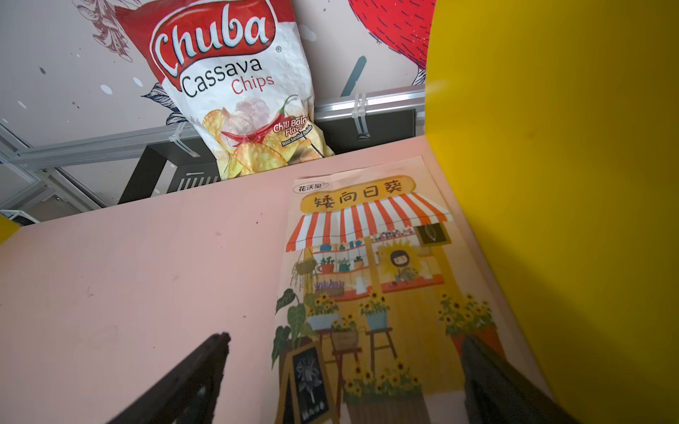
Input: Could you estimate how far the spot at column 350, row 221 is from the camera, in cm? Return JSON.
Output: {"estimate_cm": 16.5}
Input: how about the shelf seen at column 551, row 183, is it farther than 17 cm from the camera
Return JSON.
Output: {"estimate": false}
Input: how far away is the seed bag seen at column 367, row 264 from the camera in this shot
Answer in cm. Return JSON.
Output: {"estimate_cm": 13.9}
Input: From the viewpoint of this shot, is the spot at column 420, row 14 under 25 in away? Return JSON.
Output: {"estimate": true}
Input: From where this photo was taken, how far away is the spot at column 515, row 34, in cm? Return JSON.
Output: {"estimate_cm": 7.9}
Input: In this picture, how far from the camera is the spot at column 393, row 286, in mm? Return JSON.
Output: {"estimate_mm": 127}
